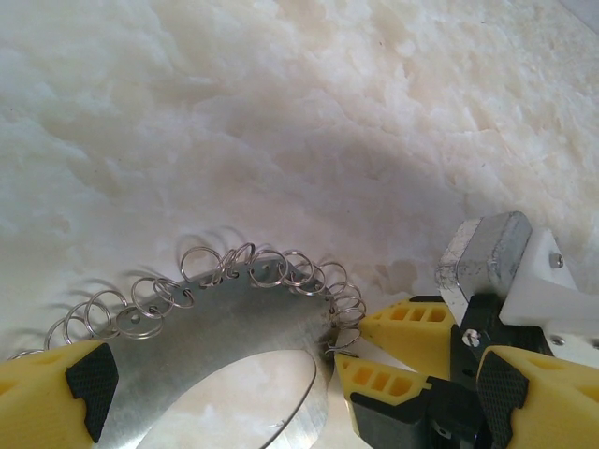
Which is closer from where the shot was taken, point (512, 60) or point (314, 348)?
point (314, 348)

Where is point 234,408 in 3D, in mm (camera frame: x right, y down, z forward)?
(-32, 99, 201)

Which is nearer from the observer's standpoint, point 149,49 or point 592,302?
point 592,302

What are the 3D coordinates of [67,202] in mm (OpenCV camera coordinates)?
(-113, -13, 183)

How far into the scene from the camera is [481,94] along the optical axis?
36.5 centimetres

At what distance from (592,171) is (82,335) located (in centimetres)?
54.6

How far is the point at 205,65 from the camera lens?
233 mm

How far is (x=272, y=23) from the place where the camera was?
0.864ft

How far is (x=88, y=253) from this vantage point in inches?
7.21

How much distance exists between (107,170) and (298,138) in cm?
12.2

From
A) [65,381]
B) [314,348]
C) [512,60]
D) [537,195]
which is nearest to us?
[65,381]

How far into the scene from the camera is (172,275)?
200mm

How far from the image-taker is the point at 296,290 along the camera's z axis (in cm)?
23.1

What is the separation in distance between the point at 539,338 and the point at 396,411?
0.229 feet

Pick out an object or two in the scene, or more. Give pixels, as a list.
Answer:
- keyring [231, 263]

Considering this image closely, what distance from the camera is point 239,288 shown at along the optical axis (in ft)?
0.70

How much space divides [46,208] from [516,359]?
20.0 cm

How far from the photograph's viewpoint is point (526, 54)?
1.382 feet
